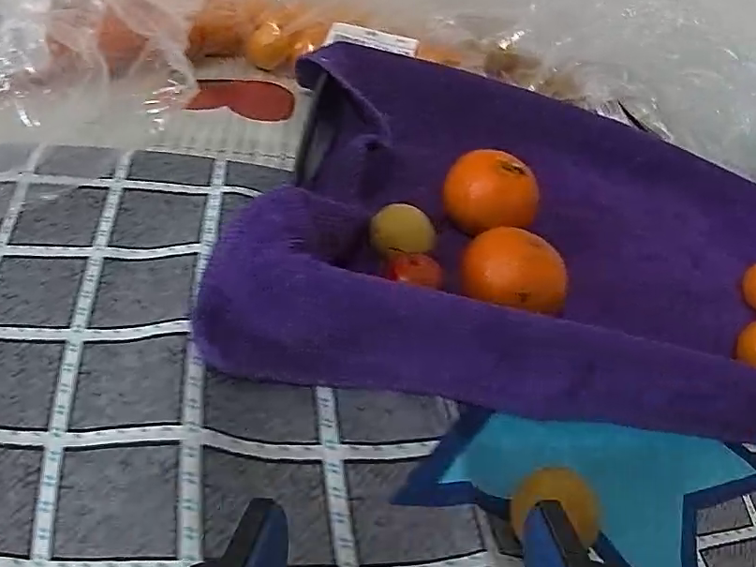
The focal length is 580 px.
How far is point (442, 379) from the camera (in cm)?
18.5
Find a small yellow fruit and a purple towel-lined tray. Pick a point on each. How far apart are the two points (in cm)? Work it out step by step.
Small yellow fruit: pixel (402, 229), depth ≈ 21.2 cm
Purple towel-lined tray: pixel (657, 232), depth ≈ 31.3 cm
Gap in the image plane ≈ 15.2 cm
Depth gap = 31.3 - 21.2 = 10.1 cm
Straight-line distance = sqrt(gap in the image plane^2 + depth gap^2) = sqrt(15.2^2 + 10.1^2) = 18.2 cm
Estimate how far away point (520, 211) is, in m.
0.236
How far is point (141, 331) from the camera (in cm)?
17.1
